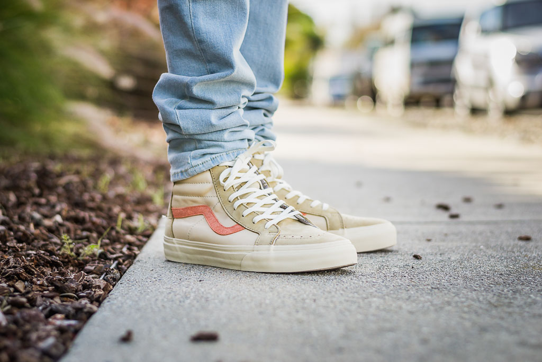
1. What is the real-world size of the cream high-top sneaker at column 245, row 225 at its longest in inches?
11.6 in.
2. The white rubber sole at column 263, row 255: how long in inches?
11.2 in.
3. How far from the camera would you say the white rubber sole at column 263, row 255 is in inches?
44.4 in.
